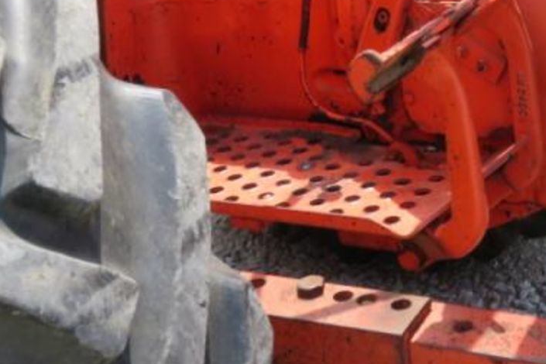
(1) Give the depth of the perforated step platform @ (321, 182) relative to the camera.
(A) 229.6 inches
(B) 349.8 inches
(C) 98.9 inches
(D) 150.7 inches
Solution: C
